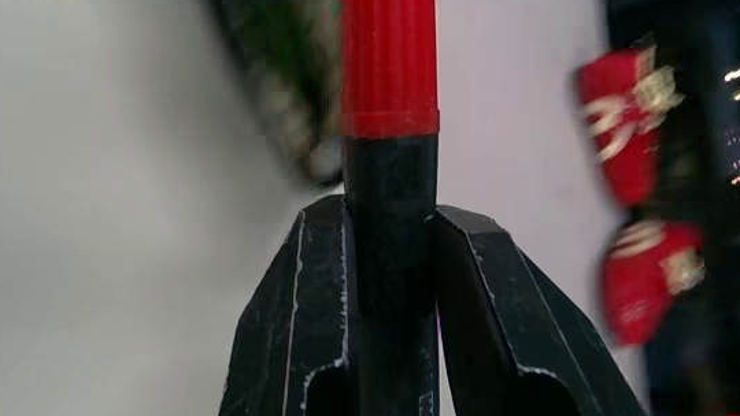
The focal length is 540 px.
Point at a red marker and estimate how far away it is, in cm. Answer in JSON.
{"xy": [389, 49], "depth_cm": 8.8}
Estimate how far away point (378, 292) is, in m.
0.091
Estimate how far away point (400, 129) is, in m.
0.089
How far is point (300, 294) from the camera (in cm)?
6.9
